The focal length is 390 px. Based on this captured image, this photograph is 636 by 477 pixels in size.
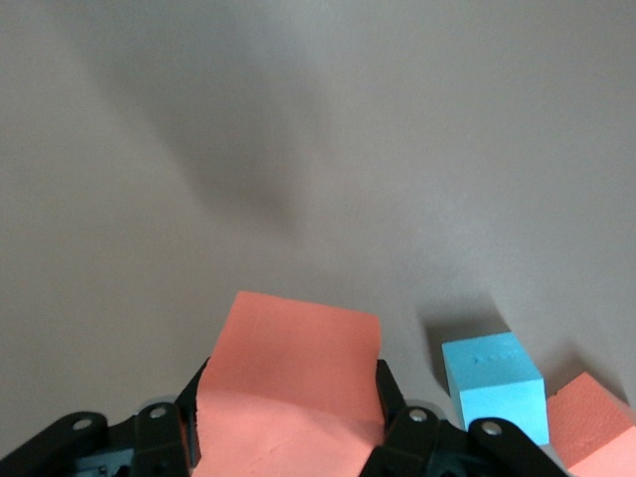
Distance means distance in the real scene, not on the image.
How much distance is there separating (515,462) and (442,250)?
21.9cm

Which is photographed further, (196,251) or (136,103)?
(196,251)

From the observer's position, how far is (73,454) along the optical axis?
9.7 centimetres

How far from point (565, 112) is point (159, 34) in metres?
0.283

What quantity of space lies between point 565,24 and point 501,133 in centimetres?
7.4

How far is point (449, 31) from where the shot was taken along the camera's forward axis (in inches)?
9.82

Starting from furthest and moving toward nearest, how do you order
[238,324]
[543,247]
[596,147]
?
[543,247]
[596,147]
[238,324]

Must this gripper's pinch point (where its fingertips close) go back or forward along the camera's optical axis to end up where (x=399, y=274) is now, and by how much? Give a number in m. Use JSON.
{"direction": "forward", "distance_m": 0.145}

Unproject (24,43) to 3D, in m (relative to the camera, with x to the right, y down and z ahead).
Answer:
(-0.208, -0.140, 0.269)

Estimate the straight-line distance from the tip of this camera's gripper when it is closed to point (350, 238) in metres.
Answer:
0.156

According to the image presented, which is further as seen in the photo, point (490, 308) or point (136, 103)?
point (490, 308)

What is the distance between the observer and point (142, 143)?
0.287m

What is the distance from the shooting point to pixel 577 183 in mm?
277

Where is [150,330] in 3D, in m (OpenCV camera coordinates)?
(-0.153, 0.079, 0.344)

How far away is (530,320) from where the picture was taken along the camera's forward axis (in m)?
0.316

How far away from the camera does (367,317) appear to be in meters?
0.159

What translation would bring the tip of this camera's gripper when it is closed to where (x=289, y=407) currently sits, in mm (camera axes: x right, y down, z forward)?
(1, -13, -49)

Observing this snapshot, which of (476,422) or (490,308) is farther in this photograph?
(490,308)

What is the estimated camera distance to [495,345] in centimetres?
31.0

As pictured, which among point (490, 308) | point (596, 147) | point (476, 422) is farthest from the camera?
point (490, 308)

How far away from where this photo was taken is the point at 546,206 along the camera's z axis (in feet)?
0.931

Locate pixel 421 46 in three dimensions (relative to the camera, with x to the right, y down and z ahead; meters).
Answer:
(0.067, -0.130, 0.253)

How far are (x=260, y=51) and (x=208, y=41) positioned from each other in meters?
0.037

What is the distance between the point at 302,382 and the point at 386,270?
19.6 cm

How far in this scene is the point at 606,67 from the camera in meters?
0.250

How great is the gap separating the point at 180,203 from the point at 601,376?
0.383 metres

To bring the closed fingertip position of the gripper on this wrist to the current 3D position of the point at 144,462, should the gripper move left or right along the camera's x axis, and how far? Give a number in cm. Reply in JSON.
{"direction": "left", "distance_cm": 2.9}
